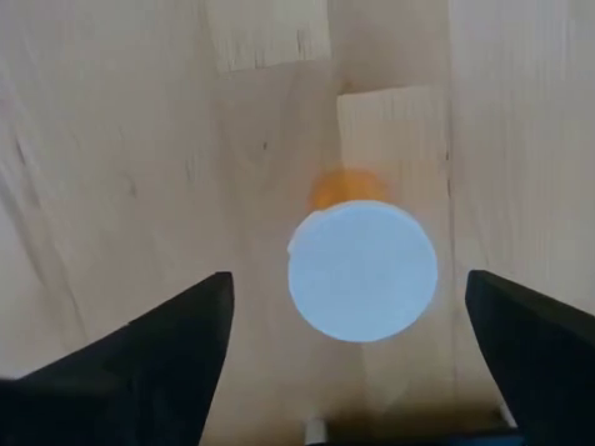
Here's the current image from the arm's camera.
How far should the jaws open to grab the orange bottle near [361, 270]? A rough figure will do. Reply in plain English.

In reality, the orange bottle near [361, 270] is 4 cm wide.

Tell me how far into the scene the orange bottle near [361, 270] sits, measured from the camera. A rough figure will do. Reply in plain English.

The estimated depth of the orange bottle near [361, 270] from the camera is 12 cm.

